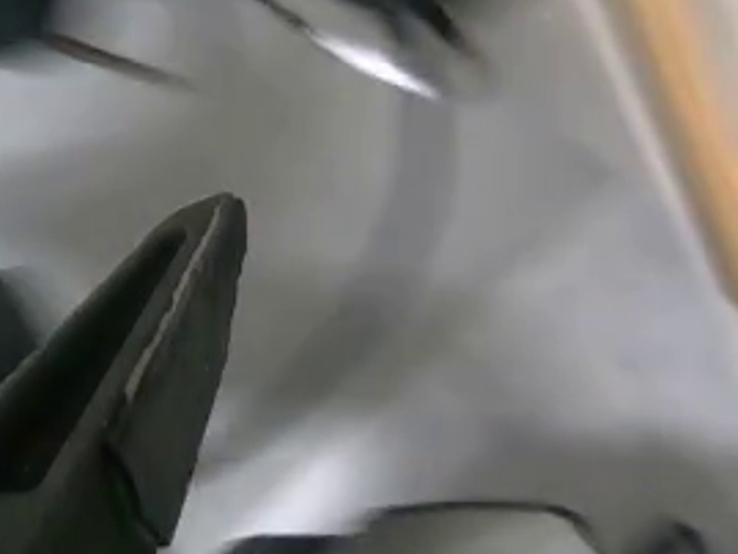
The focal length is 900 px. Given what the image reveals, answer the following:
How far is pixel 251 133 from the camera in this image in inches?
32.25

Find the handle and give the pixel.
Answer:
[681, 34]

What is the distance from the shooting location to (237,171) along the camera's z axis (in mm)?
812

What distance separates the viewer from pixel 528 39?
75.5 cm

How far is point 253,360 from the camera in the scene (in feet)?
2.772
